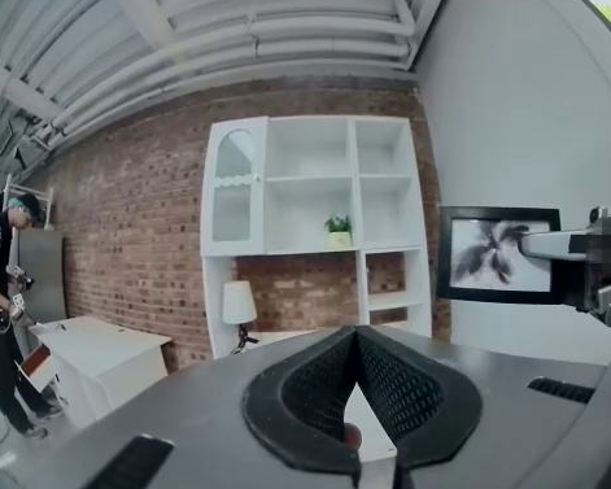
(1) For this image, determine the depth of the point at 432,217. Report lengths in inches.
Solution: 40.8 in
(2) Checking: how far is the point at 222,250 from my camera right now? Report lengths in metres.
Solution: 0.847 m
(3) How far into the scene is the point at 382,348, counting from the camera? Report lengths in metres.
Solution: 0.080 m
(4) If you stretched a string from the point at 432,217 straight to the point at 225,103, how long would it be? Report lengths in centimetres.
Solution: 165.9 cm
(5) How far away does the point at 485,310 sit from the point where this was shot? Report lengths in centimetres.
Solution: 71.6 cm
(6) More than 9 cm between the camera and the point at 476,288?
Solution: Yes
